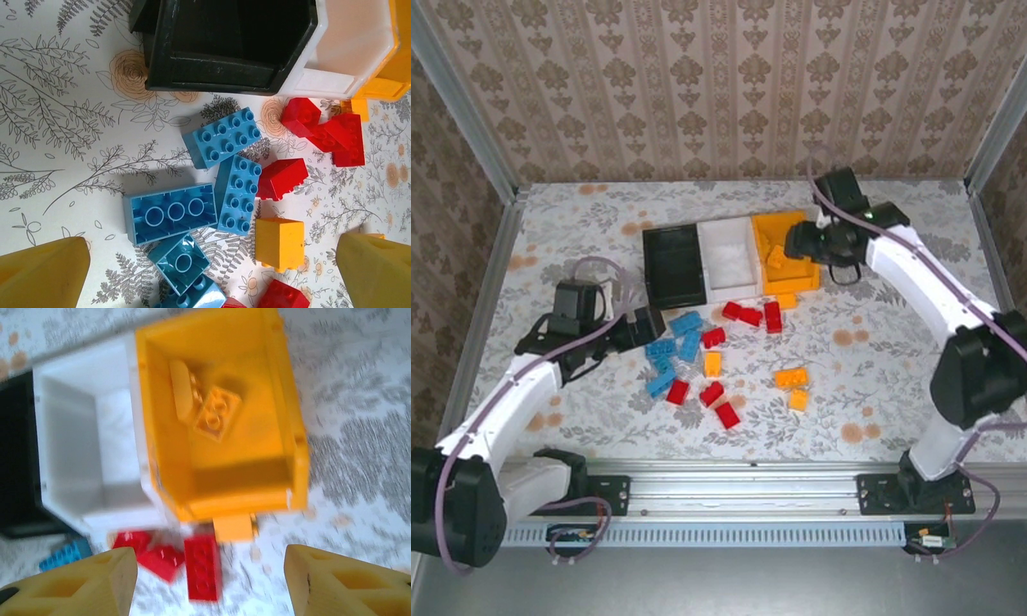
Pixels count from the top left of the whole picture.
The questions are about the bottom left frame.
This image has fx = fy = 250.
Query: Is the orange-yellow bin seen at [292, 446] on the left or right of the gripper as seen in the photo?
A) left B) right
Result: B
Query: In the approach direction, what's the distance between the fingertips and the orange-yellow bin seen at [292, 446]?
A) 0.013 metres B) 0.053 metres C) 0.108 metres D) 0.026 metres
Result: C
